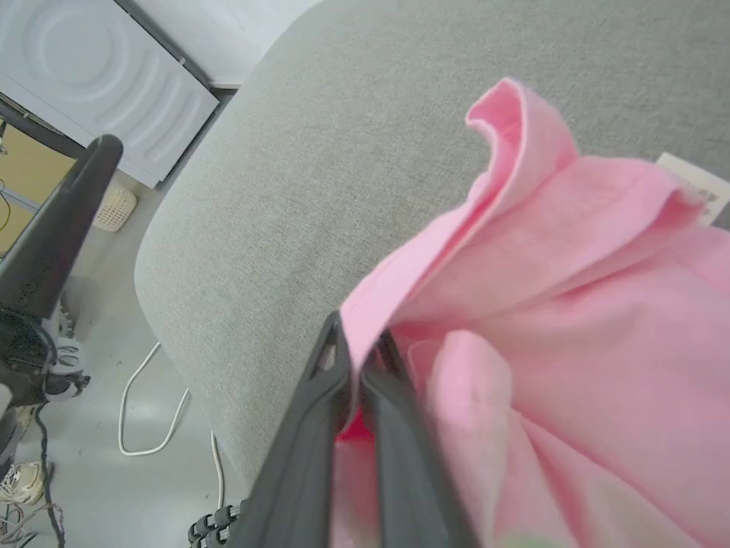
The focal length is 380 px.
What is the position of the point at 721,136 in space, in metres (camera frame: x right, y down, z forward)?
(0.144, -0.056, 0.148)

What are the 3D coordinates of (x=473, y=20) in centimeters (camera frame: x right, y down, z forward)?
(7.8, -18.3, 26.9)

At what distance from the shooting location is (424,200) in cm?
21.1

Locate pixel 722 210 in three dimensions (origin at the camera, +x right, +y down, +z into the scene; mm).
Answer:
(133, -24, 138)

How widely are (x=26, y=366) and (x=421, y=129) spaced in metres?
0.239

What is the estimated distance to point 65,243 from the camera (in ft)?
0.530

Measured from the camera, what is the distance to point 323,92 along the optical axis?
0.327m

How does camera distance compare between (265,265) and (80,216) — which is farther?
(265,265)

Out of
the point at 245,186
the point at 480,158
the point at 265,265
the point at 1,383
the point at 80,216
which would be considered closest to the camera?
the point at 1,383

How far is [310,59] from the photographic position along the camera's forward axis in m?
0.378

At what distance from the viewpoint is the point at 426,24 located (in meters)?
0.298

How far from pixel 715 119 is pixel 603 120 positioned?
0.042 m

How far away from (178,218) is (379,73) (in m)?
0.244

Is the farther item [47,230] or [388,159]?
[388,159]

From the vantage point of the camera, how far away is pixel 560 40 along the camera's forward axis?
21.7 centimetres

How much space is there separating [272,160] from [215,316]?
0.454ft

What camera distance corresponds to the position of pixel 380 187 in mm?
233

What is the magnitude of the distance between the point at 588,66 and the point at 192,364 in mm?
324

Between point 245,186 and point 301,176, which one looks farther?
point 245,186

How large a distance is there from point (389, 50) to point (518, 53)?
118mm

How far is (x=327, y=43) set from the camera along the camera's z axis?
1.244 ft

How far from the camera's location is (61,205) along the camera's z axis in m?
0.160

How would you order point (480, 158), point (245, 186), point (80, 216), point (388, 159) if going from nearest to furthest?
point (80, 216) < point (480, 158) < point (388, 159) < point (245, 186)
